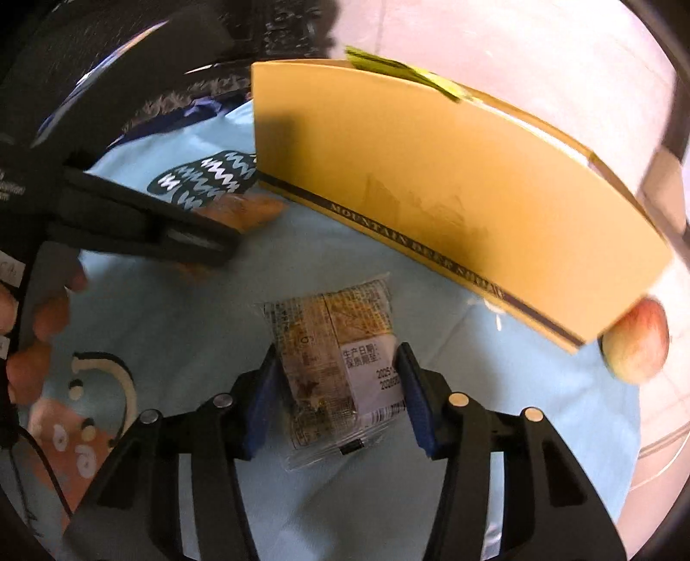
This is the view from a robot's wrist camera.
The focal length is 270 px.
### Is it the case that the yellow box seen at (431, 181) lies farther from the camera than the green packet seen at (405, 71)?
Yes.

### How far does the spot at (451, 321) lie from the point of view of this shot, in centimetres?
Around 16.3 centimetres.

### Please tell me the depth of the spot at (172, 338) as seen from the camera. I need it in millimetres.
Around 134 millimetres.

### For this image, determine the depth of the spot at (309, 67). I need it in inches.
Around 5.1 inches.

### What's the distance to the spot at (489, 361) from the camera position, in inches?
Around 5.7 inches.

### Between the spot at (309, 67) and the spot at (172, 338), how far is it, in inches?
Around 7.5 inches.

